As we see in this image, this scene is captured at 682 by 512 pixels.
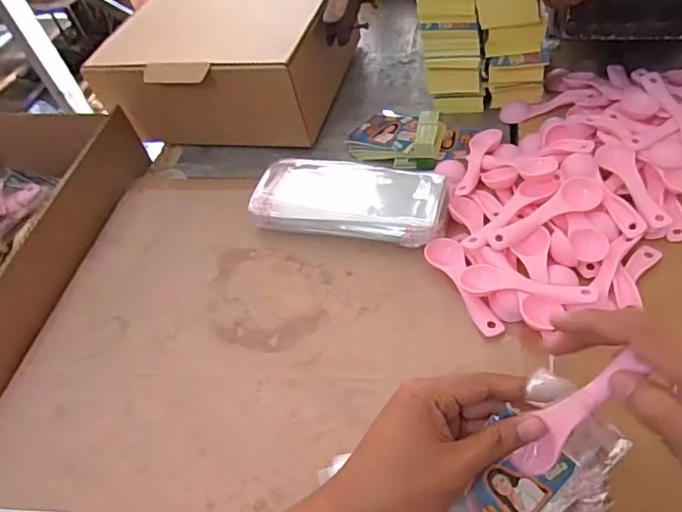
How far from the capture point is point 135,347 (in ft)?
1.610

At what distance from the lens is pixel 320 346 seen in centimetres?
44.8

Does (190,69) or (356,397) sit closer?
(356,397)

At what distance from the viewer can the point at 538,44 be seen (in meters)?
0.557

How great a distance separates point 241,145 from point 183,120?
71 millimetres

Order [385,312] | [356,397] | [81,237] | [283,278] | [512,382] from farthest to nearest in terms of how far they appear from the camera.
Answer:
1. [81,237]
2. [283,278]
3. [385,312]
4. [356,397]
5. [512,382]

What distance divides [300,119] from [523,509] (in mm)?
464

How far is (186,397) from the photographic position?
1.457 feet

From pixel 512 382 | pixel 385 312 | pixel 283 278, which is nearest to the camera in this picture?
pixel 512 382

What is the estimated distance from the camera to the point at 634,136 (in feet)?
1.630

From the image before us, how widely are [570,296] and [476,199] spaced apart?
5.99 inches

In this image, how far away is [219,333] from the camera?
19.01 inches

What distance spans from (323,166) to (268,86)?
0.113 m

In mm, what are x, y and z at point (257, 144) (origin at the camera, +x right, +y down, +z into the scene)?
(-99, -133, 662)

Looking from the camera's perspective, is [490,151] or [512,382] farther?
[490,151]

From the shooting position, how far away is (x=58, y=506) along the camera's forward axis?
1.332 ft

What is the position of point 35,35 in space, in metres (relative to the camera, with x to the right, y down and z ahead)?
(-1.131, -0.816, 2.170)

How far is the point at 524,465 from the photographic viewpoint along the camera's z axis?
0.308m

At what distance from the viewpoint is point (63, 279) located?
1.816ft

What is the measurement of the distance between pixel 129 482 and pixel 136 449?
0.025 m

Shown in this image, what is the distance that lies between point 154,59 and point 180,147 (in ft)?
0.357

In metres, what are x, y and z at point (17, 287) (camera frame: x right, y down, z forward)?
(-0.288, 0.031, 0.503)

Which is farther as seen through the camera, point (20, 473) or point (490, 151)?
point (490, 151)
